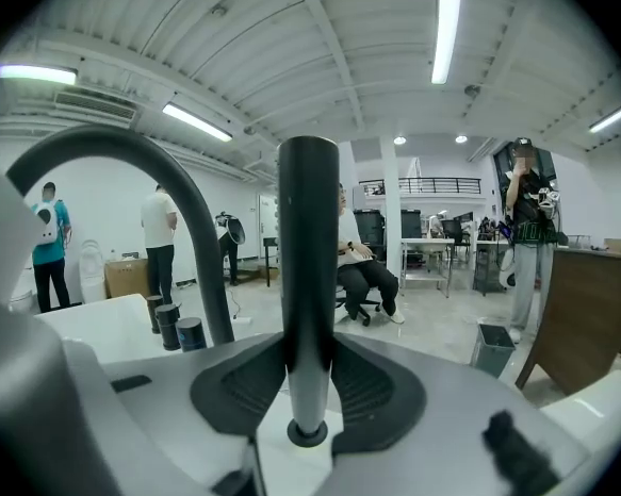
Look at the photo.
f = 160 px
point 395,250 or point 170,346 farther away = point 395,250
point 380,273 distance to camera = 1.27 m
depth at point 268,110 = 2.16 m
point 392,265 observed depth = 2.37 m
Euclidean distance point 380,273 to point 395,250 = 1.29 m
camera-to-point 358,119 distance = 2.18 m
